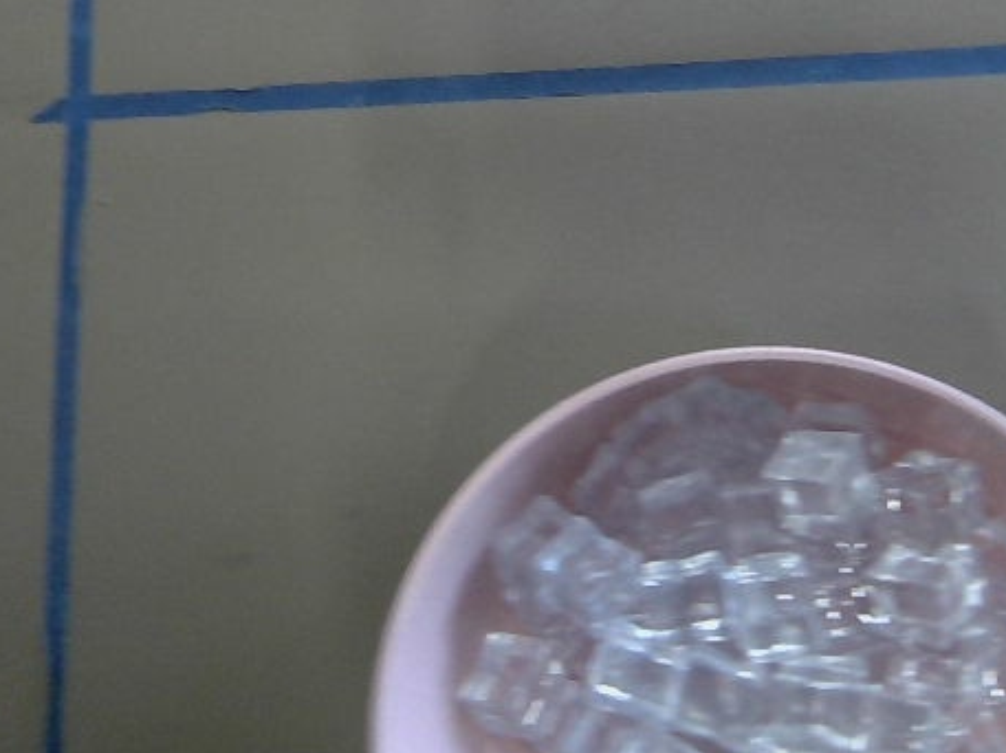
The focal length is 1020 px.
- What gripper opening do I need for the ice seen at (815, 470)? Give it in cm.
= 2.4
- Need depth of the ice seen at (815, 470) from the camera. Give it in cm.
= 28.2
